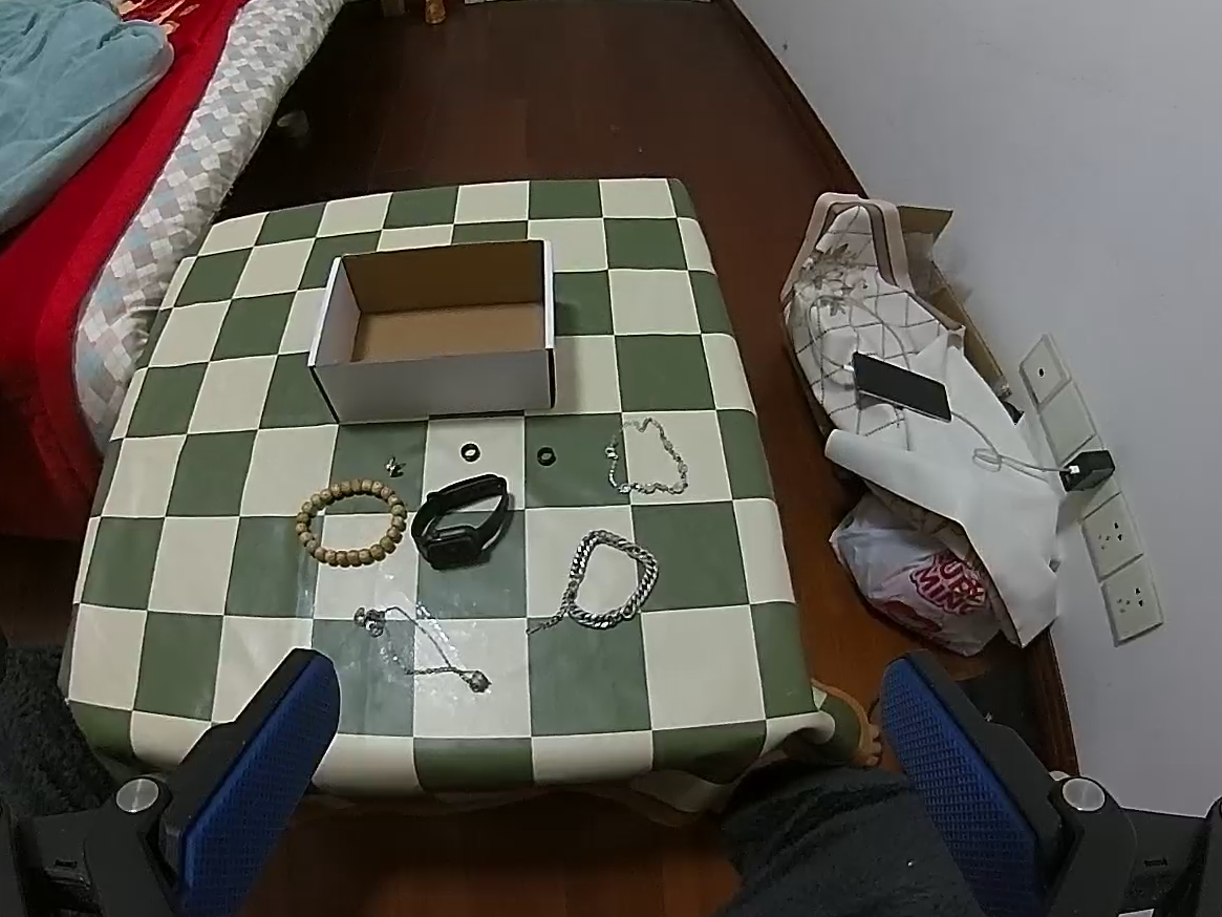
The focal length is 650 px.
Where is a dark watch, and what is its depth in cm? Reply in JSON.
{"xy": [459, 545], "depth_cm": 41.6}
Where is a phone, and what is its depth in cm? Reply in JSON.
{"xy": [879, 379], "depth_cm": 83.5}
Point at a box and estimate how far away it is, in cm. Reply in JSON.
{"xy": [448, 326], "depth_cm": 53.6}
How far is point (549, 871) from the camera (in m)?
0.685
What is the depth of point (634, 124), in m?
1.476
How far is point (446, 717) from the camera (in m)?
0.382
